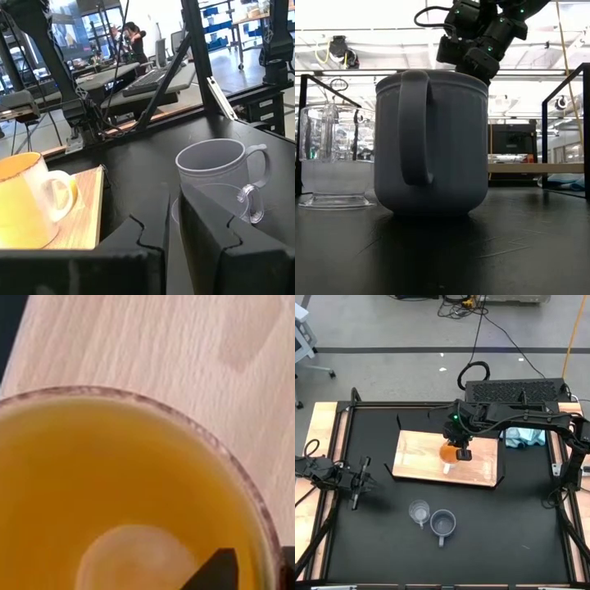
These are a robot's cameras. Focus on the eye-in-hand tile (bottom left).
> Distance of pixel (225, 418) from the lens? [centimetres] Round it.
It's 21 centimetres away.
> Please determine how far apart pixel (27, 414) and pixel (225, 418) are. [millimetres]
About 121 millimetres, straight-line.
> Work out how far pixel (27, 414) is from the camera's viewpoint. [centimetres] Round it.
Around 11 centimetres.
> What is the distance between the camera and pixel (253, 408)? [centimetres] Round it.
I'd say 21 centimetres.
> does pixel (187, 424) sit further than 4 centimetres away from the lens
yes
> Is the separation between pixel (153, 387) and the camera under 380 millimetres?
yes
